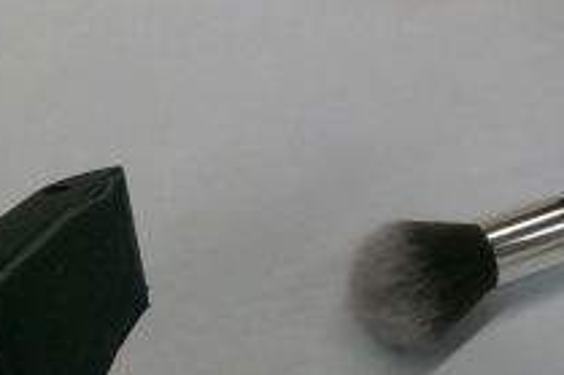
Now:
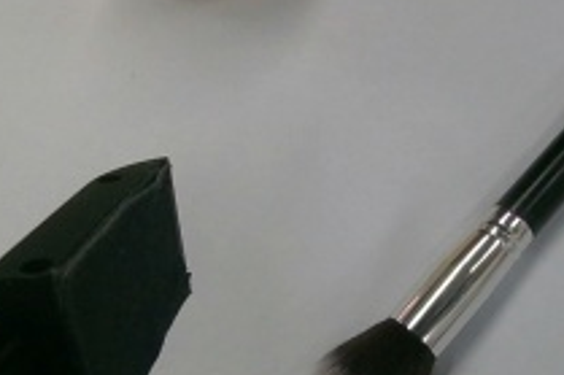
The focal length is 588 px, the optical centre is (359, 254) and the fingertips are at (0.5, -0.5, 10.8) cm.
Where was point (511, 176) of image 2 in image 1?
out of view
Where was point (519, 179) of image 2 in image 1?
out of view
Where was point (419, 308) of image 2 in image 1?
[503, 227]
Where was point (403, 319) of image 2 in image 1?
[485, 228]
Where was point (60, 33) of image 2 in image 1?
out of view
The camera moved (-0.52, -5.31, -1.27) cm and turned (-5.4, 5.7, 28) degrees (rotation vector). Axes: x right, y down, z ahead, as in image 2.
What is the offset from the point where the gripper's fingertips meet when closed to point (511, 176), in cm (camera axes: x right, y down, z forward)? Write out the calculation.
Same point in image 1: out of view, so can't triangulate
Estimated depth ≈ 20.7 cm
Right of the camera = (x − centre x) × depth / focal length = (511 − 359) × 20.7 / 588 = 5.4 cm
Down from the camera = (y − centre y) × depth / focal length = (176 − 254) × 20.7 / 588 = -2.7 cm
From the fingertips = (right, down, depth) − fingertips = (5.4, -2.7, 20.7) − (0.5, -0.5, 10.8) = (4.9, -2.2, 9.9) cm
Between the fingers? no
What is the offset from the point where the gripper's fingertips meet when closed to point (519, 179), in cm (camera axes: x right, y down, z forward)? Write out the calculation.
Same point in image 1: out of view, so can't triangulate
Estimated depth ≈ 19.4 cm
Right of the camera = (x − centre x) × depth / focal length = (519 − 359) × 19.4 / 588 = 5.3 cm
Down from the camera = (y − centre y) × depth / focal length = (179 − 254) × 19.4 / 588 = -2.5 cm
From the fingertips = (right, down, depth) − fingertips = (5.3, -2.5, 19.4) − (0.5, -0.5, 10.8) = (4.8, -2.0, 8.6) cm
Between the fingers? no
